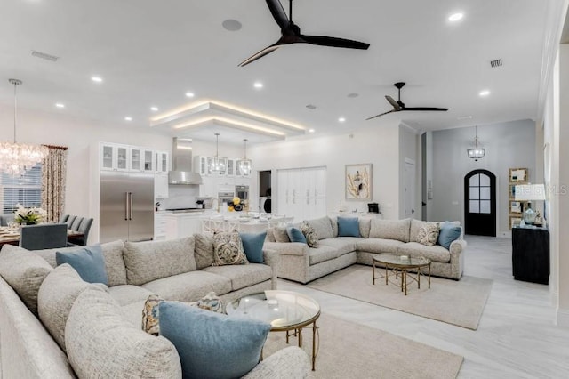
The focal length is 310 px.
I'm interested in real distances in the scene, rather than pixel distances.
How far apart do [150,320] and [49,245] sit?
3650mm

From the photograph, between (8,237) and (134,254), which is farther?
(8,237)

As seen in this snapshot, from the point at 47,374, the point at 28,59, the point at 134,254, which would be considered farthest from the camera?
the point at 28,59

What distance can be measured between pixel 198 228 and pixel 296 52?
569 cm

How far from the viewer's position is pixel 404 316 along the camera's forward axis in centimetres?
329

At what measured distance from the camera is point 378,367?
232 cm

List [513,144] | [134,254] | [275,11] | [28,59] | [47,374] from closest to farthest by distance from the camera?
[47,374]
[275,11]
[134,254]
[28,59]
[513,144]

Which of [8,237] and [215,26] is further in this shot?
[8,237]

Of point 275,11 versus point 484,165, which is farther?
point 484,165

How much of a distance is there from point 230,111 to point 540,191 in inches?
213

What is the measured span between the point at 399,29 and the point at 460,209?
7.84 m

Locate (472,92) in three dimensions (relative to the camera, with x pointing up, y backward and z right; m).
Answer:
(1.69, -5.38, 3.30)

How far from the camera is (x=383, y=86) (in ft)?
16.5

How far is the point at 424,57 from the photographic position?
3.97 m

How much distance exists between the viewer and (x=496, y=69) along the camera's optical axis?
14.4ft

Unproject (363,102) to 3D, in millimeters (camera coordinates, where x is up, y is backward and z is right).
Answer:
(1669, -5902, 1515)

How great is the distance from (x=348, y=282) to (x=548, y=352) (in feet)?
7.48

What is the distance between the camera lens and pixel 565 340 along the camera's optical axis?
2770 mm

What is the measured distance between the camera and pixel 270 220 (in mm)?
6262

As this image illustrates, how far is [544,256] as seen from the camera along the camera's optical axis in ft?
14.3

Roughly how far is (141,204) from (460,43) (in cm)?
706

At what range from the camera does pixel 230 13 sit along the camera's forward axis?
3.01m

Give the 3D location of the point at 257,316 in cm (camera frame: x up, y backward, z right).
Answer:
(-96, -231, -20)
